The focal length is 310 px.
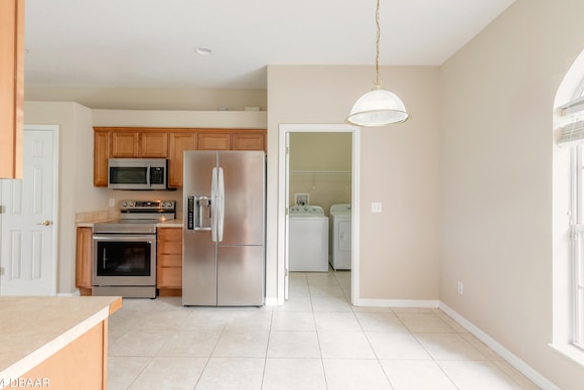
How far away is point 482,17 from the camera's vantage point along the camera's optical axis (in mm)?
2467

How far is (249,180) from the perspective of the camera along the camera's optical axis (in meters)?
3.36

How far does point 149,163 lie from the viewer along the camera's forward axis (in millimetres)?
3958

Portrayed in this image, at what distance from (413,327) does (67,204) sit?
3965 millimetres

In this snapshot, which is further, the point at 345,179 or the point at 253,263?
the point at 345,179

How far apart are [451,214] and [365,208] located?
34.5 inches

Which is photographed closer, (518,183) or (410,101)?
(518,183)

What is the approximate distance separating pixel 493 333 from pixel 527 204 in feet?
3.67

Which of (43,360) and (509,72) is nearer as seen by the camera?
(43,360)

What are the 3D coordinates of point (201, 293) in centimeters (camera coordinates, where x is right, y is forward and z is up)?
(-99, 342, -108)

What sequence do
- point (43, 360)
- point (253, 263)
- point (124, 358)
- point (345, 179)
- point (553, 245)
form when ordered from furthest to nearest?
1. point (345, 179)
2. point (253, 263)
3. point (124, 358)
4. point (553, 245)
5. point (43, 360)

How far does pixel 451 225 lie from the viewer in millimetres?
3200

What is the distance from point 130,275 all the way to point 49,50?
2551mm

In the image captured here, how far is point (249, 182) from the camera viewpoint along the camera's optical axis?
336 cm

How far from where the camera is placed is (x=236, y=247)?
3404mm

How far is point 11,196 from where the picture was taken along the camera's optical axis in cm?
354

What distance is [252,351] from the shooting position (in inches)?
98.6

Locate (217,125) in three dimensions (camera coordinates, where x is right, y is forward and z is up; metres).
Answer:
(-0.97, 4.04, 0.92)

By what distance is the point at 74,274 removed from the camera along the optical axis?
362 centimetres

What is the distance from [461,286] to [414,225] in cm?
76

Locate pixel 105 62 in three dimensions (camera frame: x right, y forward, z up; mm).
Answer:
(-2100, 3429, 1486)

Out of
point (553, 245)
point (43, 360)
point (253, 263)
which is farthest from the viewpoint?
point (253, 263)

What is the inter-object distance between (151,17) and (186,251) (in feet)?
7.47
